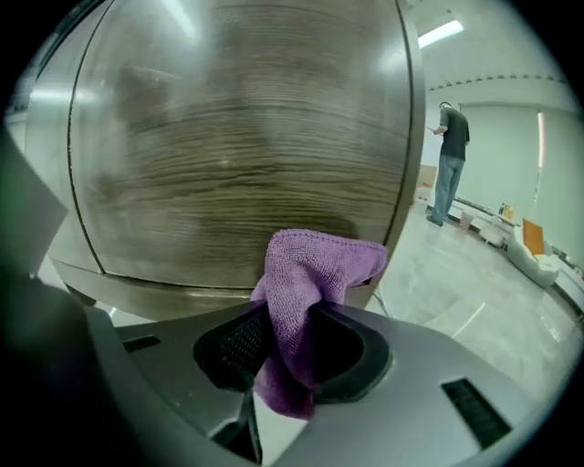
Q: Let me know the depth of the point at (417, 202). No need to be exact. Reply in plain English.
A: Estimated at 2.3 m.
